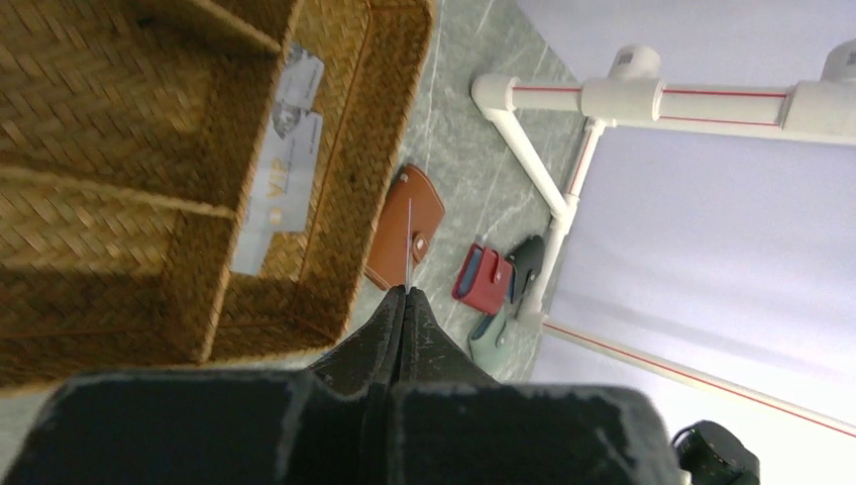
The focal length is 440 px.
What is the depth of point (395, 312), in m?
0.115
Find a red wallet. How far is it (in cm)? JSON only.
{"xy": [479, 290], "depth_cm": 55.2}
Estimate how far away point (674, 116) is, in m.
0.345
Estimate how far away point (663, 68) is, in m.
0.573
